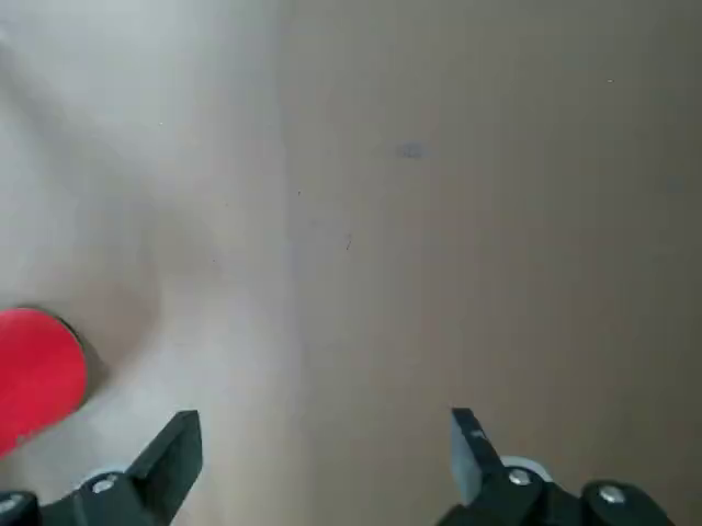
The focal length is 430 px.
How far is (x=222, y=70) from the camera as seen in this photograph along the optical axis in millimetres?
573

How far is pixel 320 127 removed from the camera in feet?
1.890

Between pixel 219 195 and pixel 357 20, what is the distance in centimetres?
29.9

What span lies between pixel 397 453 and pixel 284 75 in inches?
22.11

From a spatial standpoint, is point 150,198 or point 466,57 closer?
point 466,57

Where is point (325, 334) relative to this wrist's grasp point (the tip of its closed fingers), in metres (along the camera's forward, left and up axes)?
(0.455, 0.031, -0.046)

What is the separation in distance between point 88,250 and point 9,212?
126 millimetres

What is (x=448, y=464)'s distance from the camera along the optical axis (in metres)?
0.626

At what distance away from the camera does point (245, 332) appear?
2.019 ft

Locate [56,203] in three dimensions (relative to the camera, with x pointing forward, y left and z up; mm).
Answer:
(605, 425, 89)

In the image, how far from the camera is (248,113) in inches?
22.77

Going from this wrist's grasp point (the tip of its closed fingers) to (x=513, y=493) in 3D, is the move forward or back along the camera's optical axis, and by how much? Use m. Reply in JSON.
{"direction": "back", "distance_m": 0.063}

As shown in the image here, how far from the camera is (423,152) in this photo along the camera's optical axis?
57.4 cm

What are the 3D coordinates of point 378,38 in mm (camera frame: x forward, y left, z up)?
(559, -35, 300)

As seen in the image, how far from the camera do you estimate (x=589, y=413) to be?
60.7cm

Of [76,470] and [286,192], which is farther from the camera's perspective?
[76,470]

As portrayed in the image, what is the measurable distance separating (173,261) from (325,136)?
0.915ft

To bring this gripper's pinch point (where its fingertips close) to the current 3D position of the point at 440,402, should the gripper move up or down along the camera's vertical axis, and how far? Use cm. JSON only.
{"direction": "down", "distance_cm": 14.6}

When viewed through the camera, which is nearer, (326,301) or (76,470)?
(326,301)

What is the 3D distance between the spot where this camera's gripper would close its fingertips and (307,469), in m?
0.547

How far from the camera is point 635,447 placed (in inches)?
24.01

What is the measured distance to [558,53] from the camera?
55.1 cm

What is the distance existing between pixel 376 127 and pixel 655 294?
44.8 centimetres

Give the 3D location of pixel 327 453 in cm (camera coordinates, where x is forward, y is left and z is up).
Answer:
(63.2, 3.7, -28.2)

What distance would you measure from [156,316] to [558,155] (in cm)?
60.8
